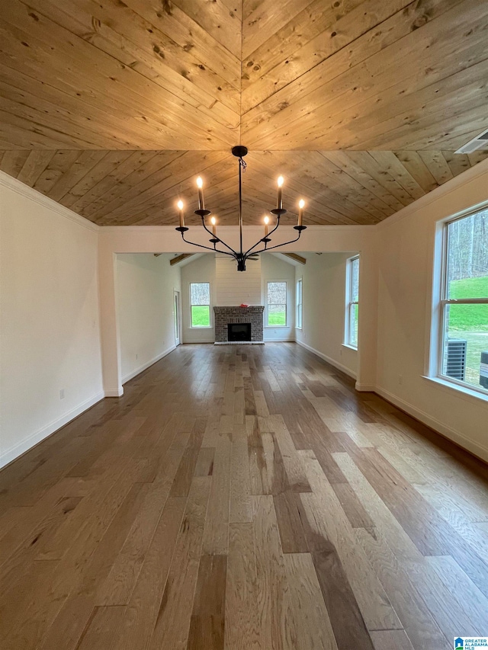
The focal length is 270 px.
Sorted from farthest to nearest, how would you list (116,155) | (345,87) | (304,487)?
(116,155)
(304,487)
(345,87)

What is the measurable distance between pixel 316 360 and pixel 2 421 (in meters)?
5.81

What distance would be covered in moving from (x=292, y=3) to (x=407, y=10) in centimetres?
56

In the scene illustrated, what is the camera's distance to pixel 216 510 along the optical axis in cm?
186

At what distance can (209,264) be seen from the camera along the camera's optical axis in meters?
9.82

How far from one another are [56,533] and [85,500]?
0.29 m

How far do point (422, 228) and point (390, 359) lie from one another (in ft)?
5.80

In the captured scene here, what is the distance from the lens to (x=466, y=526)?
67.1 inches

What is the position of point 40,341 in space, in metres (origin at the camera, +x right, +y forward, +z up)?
(-2.11, 2.83, -0.17)

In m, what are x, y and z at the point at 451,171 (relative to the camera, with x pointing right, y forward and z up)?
(1.96, 2.59, 1.45)

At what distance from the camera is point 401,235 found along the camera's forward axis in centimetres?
356

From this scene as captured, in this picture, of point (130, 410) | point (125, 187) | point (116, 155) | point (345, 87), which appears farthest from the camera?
point (130, 410)

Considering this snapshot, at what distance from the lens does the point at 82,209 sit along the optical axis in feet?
11.1

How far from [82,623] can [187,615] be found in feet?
1.48

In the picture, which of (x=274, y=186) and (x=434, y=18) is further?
(x=274, y=186)

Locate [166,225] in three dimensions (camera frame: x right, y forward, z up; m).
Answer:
(-1.14, 4.02, 1.47)

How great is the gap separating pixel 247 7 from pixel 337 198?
2.36m

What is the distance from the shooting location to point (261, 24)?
1.34m

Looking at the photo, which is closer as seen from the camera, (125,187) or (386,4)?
(386,4)

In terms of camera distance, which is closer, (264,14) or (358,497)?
(264,14)

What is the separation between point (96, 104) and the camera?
1.84m

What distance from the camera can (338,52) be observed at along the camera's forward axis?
1495 mm

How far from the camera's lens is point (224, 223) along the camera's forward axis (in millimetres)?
4051
